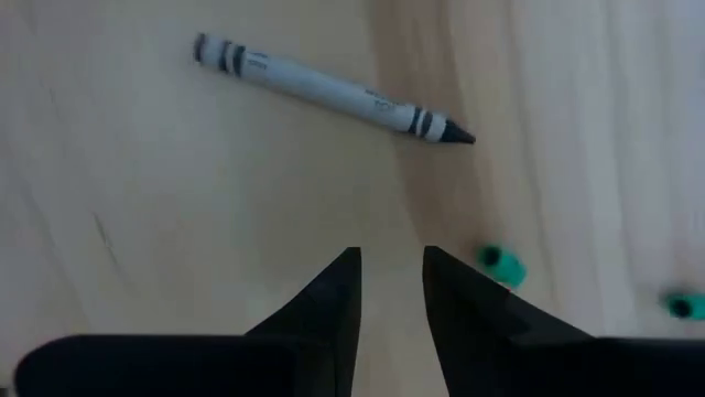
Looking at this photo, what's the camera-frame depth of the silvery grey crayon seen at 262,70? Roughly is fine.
Estimated at 0.11 m.

